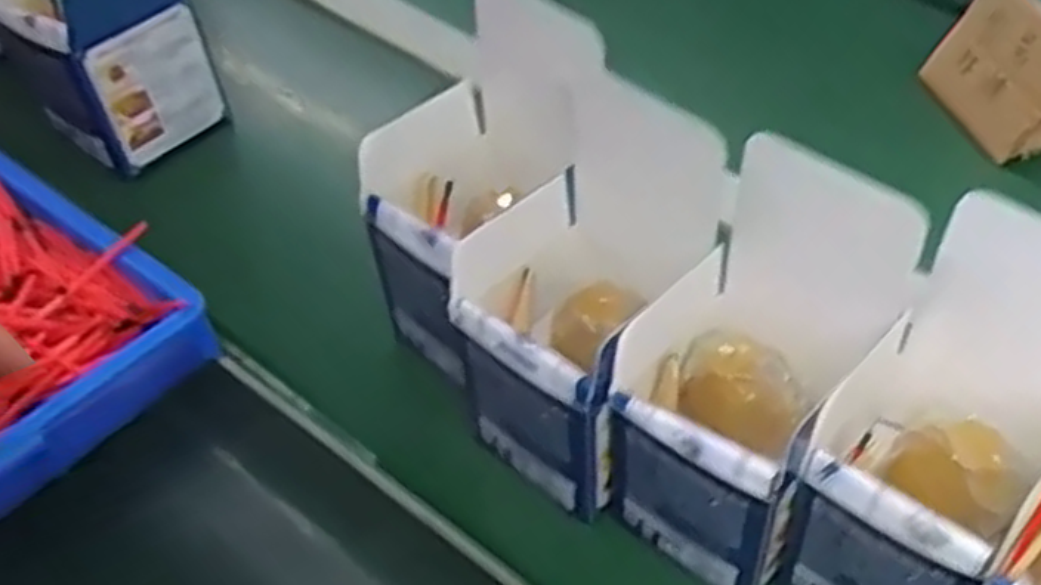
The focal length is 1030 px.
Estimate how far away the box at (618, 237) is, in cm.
47.5
